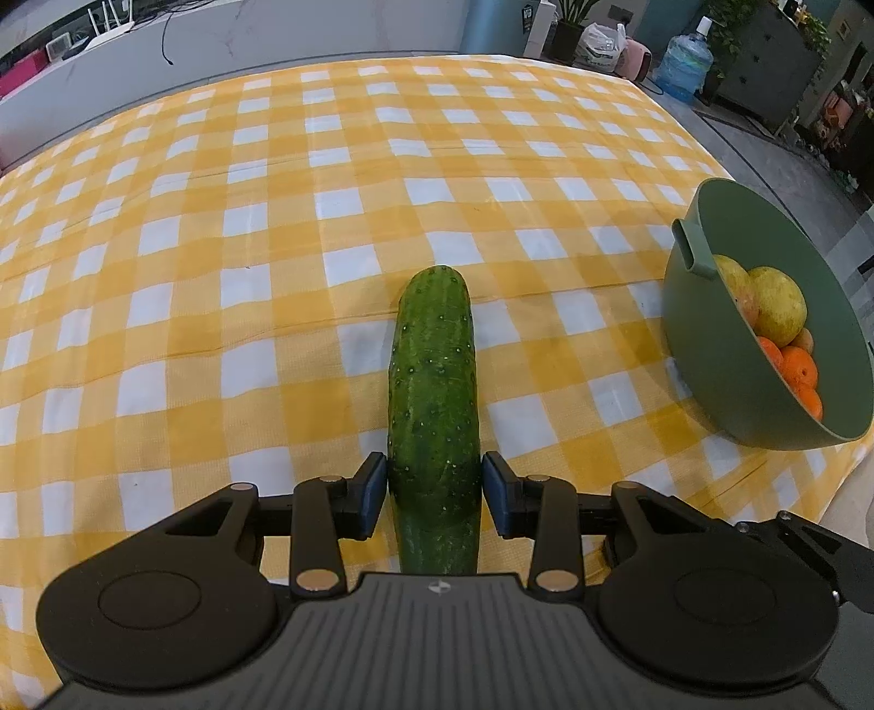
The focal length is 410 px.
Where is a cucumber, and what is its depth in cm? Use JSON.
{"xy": [432, 414], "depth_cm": 14.1}
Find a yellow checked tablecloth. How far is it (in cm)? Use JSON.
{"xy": [272, 246], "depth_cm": 22.0}
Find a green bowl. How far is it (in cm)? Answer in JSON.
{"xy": [704, 370], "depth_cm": 18.9}
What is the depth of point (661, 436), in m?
0.202
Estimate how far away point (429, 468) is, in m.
0.134
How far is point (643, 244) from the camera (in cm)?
27.3
